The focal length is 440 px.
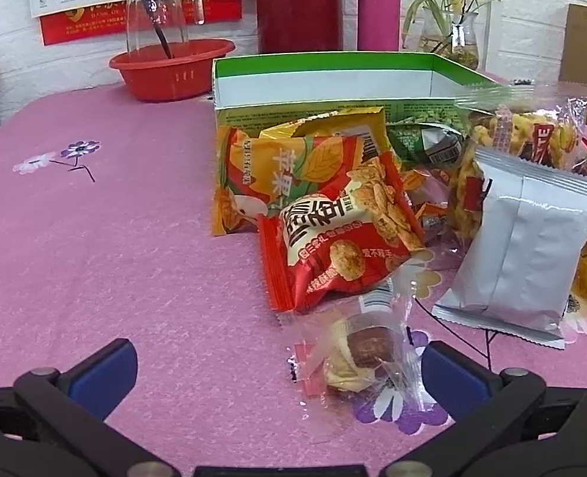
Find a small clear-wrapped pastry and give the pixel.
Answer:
(354, 356)

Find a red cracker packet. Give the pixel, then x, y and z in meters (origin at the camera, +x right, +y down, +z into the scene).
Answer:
[339, 238], at (0.023, 0.000, 0.222)

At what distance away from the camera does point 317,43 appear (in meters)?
0.603

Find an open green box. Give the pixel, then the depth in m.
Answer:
(328, 86), 0.498 m

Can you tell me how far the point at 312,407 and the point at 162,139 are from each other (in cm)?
34.9

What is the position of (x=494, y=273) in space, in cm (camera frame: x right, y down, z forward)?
(9.9, 1.7, 20.0)

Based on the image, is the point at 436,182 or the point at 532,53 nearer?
the point at 436,182

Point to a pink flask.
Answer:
(379, 3)

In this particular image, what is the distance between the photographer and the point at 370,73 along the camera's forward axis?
19.57 inches

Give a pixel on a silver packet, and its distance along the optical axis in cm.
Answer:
(522, 251), 19.1 cm

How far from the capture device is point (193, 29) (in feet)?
2.164

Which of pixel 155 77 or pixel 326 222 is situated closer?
pixel 326 222

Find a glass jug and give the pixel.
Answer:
[157,12]

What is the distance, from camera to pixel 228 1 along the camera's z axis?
0.636 m

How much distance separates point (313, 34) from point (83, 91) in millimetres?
397

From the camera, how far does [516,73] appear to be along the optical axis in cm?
77.7

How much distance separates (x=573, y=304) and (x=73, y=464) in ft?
0.874

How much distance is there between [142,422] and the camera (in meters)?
0.171

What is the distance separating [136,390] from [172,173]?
227 millimetres

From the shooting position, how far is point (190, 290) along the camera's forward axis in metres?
0.244

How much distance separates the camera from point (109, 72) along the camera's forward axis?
0.679 metres

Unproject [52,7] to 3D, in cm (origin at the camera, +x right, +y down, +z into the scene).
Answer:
(-39.7, -38.7, 57.4)

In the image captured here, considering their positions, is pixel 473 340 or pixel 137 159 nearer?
pixel 473 340
